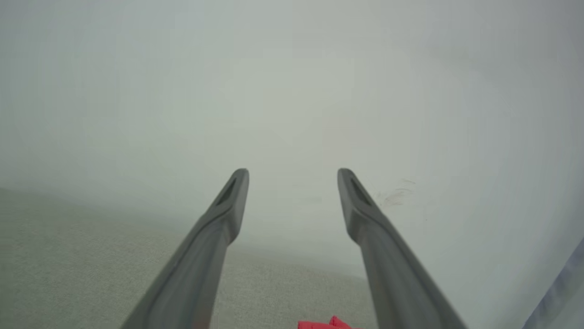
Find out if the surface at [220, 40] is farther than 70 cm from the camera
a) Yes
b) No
b) No
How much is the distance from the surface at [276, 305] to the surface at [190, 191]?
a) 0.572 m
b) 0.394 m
b) 0.394 m
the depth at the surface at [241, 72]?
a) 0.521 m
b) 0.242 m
a) 0.521 m
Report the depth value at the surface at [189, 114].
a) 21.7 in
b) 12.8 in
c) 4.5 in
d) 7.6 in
a) 21.7 in
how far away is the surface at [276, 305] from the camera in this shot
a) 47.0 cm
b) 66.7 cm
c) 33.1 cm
c) 33.1 cm
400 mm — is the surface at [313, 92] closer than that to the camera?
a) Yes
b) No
b) No
